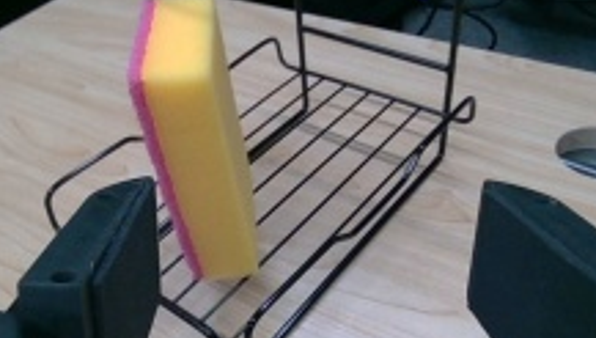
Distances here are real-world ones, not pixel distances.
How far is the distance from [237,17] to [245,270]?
348 mm

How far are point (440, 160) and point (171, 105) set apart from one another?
0.208m

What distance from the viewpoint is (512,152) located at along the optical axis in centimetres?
37.5

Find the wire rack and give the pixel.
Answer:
(333, 163)

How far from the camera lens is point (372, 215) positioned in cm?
33.0

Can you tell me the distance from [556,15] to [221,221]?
1.819 meters

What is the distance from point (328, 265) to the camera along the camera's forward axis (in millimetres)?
319

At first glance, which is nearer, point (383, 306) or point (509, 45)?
point (383, 306)

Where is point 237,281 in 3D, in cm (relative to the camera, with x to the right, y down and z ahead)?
(-3.3, 6.1, 31.7)

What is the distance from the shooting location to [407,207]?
0.346m

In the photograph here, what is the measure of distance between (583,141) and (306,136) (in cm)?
17.7

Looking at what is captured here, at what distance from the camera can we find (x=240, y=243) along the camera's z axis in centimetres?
25.6

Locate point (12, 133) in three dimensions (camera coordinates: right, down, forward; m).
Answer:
(-0.221, -0.028, 0.452)

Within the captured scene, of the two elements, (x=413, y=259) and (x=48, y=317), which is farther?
(x=413, y=259)

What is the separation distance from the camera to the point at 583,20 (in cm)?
177.8

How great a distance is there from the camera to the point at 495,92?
42.6 cm

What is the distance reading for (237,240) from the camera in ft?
0.834

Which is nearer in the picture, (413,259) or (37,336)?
(37,336)
